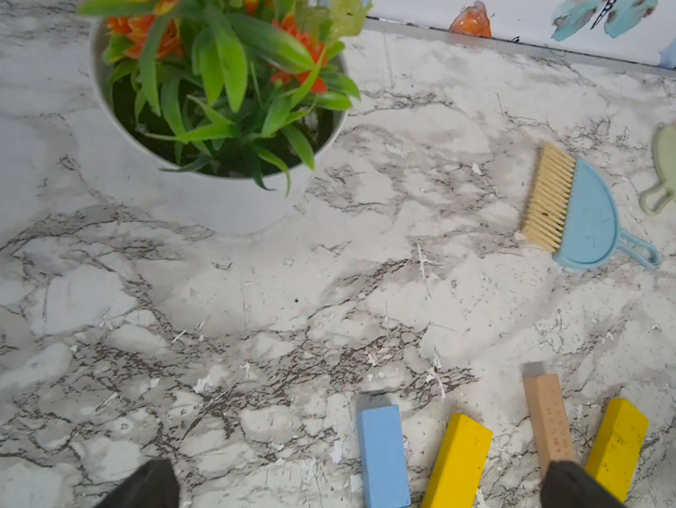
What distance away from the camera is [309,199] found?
320mm

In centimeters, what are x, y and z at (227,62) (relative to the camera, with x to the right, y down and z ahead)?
(-3.4, -5.5, 12.2)

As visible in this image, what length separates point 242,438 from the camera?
10.20 inches

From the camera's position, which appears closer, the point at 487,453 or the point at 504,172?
the point at 487,453

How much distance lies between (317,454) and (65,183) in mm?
249

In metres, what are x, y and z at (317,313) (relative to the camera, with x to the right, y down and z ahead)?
(-0.014, 0.043, 0.294)

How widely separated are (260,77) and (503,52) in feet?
1.23

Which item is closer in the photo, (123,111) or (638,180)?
(123,111)

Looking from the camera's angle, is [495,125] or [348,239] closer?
[348,239]

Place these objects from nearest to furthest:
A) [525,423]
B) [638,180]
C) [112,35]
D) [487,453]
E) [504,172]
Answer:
[112,35], [487,453], [525,423], [504,172], [638,180]

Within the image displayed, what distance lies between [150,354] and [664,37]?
671 millimetres

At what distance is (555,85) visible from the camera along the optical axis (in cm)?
43.2

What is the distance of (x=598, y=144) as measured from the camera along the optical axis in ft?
1.38

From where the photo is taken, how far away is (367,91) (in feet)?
1.20

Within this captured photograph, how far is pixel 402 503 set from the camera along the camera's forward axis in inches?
10.04

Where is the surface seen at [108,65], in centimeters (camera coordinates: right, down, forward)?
(-10.8, -8.3, 18.9)

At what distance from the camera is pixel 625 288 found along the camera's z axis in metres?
0.37

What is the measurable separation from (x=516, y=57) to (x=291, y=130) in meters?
0.36

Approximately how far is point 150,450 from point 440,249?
25.4 cm

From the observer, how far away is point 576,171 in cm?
38.8

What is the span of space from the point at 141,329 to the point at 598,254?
405 millimetres

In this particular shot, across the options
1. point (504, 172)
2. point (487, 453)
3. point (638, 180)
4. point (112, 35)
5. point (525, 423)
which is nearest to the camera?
point (112, 35)

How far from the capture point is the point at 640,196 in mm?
413
